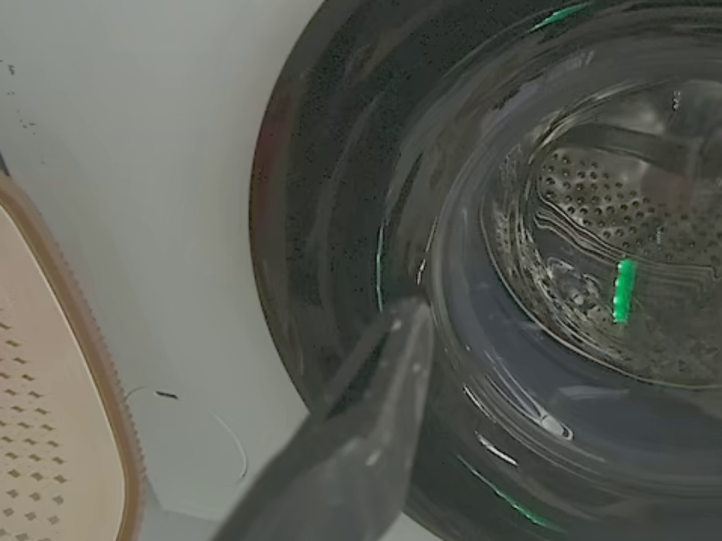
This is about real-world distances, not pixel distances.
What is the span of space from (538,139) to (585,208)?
0.232 feet

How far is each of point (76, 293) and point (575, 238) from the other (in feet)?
0.997

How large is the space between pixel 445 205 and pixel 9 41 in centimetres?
29.5

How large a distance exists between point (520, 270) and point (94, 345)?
0.873 ft

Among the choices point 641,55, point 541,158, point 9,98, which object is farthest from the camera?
point 9,98

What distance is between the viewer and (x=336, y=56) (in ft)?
1.299

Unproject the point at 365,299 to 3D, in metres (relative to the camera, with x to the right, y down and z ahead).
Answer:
(0.004, 0.018, 0.480)

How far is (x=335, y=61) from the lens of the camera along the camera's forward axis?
39.8 centimetres

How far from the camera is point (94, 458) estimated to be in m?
0.546

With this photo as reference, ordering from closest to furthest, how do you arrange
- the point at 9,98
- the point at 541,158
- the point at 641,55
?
1. the point at 641,55
2. the point at 541,158
3. the point at 9,98

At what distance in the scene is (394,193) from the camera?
1.451ft

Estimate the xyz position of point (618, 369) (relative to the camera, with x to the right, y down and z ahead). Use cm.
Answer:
(18.6, 7.4, 52.5)

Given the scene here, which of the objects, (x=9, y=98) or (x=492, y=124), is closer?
(x=492, y=124)

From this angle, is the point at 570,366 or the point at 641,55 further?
the point at 570,366

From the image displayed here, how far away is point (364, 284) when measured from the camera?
477 millimetres

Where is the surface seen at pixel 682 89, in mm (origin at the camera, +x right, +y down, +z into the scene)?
(167, -98, 370)

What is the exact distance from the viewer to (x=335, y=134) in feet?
1.389

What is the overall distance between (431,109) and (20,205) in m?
0.228

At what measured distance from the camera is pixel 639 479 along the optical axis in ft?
1.638

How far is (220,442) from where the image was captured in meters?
0.659

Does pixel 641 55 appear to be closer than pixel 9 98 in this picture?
Yes

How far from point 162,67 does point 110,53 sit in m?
0.035

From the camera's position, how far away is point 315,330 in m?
0.496
